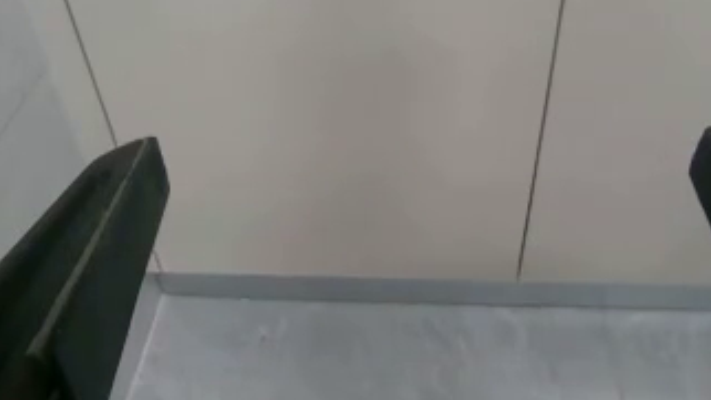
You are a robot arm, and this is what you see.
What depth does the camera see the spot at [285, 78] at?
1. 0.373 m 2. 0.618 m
2.
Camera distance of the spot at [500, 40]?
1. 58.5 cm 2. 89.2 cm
1.
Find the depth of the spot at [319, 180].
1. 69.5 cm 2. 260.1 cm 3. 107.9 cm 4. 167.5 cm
1.
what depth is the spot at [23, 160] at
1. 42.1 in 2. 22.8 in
2.
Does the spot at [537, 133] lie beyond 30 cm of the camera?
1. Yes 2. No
1.
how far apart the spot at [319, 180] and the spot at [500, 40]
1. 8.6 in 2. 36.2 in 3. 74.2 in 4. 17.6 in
1.
